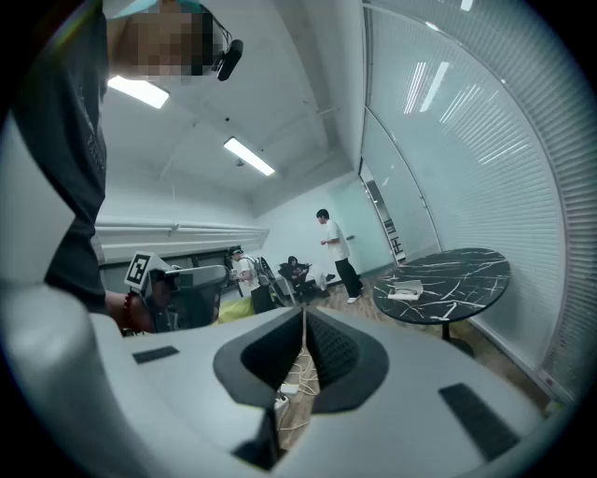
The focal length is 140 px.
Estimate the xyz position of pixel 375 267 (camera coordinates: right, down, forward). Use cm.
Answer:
(173.8, 71.8, 300.1)

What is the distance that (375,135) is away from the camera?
4.556ft

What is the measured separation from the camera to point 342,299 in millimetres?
2466

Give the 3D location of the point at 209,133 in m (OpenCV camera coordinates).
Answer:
(-1.496, -1.686, 1.766)

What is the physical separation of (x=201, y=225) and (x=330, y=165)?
10.552ft

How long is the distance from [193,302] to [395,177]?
1.977m

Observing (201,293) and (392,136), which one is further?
(392,136)

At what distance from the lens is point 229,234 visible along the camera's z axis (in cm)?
279.5

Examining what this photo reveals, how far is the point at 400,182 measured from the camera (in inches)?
53.66

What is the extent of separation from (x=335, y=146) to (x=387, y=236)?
2.680 metres

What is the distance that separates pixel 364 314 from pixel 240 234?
2.950 meters

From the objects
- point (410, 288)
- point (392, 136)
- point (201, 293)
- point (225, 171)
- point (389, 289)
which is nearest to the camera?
point (201, 293)

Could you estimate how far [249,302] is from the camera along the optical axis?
1.838 meters

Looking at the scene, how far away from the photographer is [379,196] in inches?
121.61

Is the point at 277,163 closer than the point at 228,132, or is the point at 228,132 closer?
the point at 228,132

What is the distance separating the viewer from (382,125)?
1120 mm

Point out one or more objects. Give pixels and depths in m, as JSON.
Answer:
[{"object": "case", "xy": [407, 290], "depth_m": 0.588}, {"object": "person stands", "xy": [336, 249], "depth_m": 2.372}]

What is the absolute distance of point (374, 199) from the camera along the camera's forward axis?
3.096 meters
